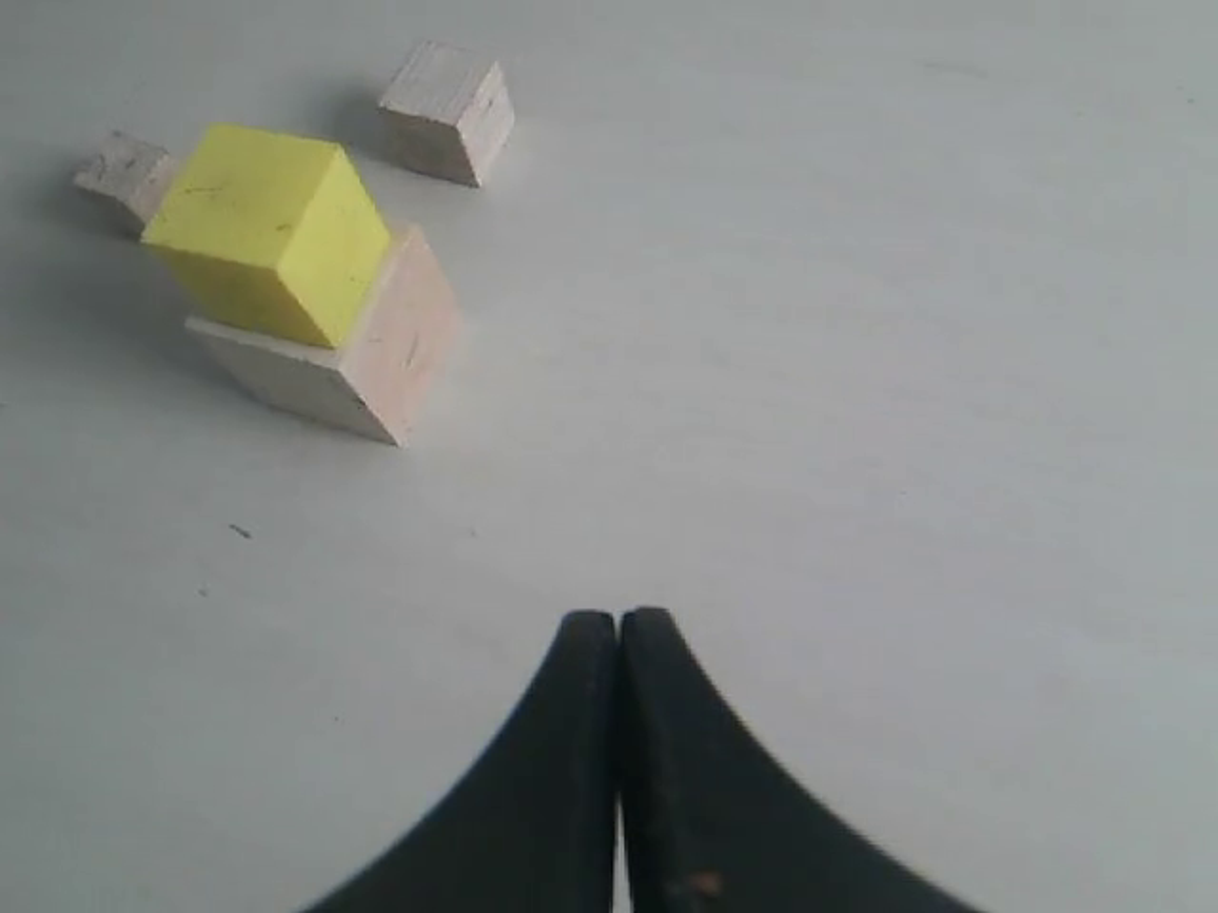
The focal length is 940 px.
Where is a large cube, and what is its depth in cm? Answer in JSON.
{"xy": [372, 360], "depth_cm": 41.6}
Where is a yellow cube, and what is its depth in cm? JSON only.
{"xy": [276, 227], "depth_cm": 35.3}
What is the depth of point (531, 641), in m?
0.41
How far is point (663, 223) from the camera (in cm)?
50.2
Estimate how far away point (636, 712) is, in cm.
9.3
